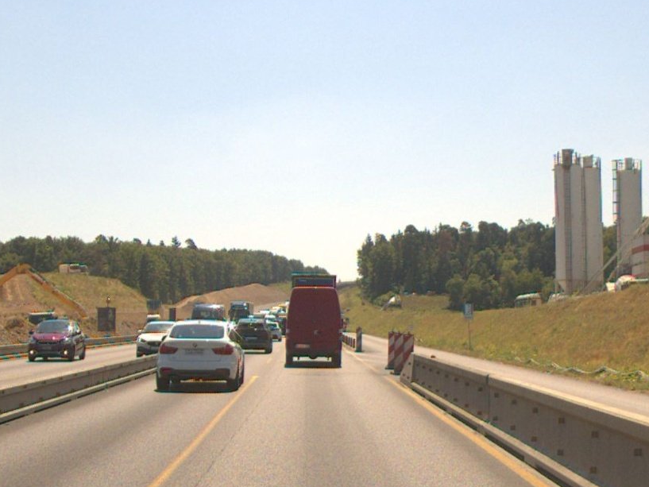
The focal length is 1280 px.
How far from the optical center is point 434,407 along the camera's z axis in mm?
22752

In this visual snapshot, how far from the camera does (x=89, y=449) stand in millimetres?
15183

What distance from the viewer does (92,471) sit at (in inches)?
509

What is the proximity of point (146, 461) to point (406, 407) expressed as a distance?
10037 mm

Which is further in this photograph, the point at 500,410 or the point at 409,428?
the point at 409,428

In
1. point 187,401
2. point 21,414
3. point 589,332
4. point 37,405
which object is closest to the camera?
point 21,414

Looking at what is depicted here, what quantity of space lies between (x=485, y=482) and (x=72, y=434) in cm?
710

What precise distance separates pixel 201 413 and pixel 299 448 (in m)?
6.16

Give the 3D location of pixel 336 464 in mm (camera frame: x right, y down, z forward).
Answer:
(130, 2255, 13666)

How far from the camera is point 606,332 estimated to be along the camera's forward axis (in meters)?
55.1

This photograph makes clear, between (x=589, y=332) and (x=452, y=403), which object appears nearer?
(x=452, y=403)

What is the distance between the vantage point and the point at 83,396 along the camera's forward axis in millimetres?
25510

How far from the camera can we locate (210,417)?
66.7 ft

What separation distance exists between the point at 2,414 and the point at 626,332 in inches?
1462

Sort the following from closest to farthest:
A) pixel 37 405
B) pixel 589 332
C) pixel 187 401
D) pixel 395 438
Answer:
pixel 395 438 < pixel 37 405 < pixel 187 401 < pixel 589 332

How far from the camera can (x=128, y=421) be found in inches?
772

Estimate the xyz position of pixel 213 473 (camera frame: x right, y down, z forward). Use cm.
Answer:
(-111, 220, 1275)

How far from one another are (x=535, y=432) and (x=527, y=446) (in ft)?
0.57

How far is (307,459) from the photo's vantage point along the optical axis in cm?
1414

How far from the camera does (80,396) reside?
2498 centimetres

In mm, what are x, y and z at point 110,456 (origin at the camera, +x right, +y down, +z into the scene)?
(-2482, 2354, 14806)

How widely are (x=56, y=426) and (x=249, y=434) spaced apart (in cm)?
316

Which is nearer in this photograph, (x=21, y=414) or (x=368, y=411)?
(x=21, y=414)
